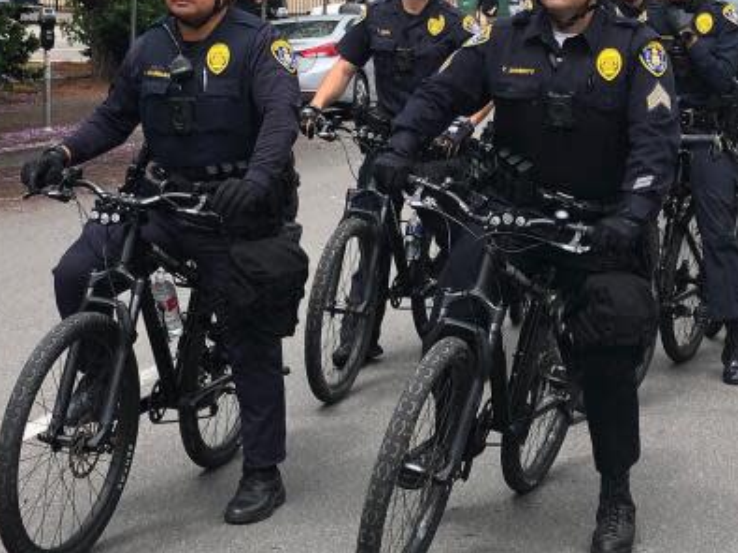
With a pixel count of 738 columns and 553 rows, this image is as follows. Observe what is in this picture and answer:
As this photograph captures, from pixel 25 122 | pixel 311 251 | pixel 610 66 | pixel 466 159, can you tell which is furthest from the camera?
pixel 25 122

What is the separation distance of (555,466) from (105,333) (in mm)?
1939

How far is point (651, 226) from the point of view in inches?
190

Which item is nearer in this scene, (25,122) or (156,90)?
(156,90)

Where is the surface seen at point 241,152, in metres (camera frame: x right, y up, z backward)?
(-0.41, 0.40, -5.15)

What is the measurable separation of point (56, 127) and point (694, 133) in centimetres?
1241

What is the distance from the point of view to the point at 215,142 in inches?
201

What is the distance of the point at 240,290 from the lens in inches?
193

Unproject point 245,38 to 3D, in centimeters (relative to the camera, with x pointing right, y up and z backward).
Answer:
(-40, 76, -510)

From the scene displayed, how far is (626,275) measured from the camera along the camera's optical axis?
184 inches

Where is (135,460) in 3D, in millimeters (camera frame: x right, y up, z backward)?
(-862, -678, -5996)

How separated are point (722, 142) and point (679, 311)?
34.8 inches

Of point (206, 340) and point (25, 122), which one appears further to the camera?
point (25, 122)

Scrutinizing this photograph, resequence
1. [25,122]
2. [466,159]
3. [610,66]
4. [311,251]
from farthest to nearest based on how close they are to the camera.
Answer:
[25,122] → [311,251] → [466,159] → [610,66]

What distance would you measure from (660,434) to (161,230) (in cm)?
241

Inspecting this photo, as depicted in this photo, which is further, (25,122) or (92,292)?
(25,122)

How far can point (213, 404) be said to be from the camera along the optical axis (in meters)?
5.56

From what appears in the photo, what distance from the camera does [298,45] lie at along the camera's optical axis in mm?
21424

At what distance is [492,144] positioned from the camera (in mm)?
5016

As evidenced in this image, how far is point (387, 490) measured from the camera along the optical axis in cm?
426

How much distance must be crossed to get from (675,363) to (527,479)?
7.56ft

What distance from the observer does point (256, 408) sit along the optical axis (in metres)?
5.17

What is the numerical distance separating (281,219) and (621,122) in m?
1.12
